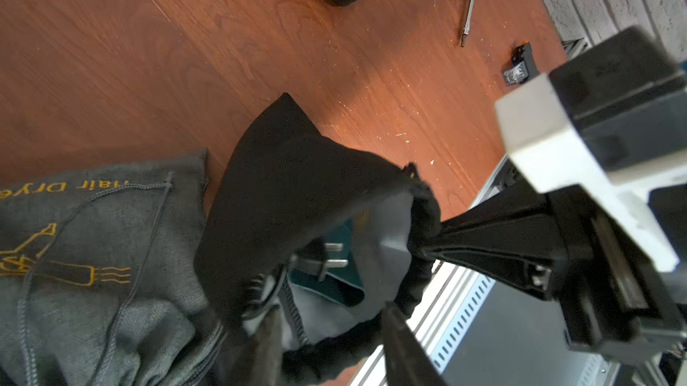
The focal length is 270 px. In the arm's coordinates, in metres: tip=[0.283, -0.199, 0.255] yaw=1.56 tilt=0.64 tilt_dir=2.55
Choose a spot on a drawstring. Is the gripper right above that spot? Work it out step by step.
Drawstring: at (24, 332)
Where the gripper would land: (258, 216)
Error right in the image ~ -0.133 m
Error up in the image ~ -0.028 m
Image right, in the arm's axes = (cos(yaw), sin(yaw)) = (cos(1.56), sin(1.56)) = (0.011, 1.000)
Image up, in the arm's axes = (-sin(yaw), cos(yaw)) = (-1.000, 0.011)
Move = error right * image right + error up * image up = -0.133 * (0.011, 1.000) + (-0.028) * (-1.000, 0.011) = (0.027, -0.133) m
Goal = tip + move = (0.283, -0.199) + (0.027, -0.133) = (0.310, -0.332) m
Distance to move = sqrt(0.027**2 + (-0.133)**2) = 0.136 m
Lined up (within 0.02 m)? 0.136 >= 0.02, so no
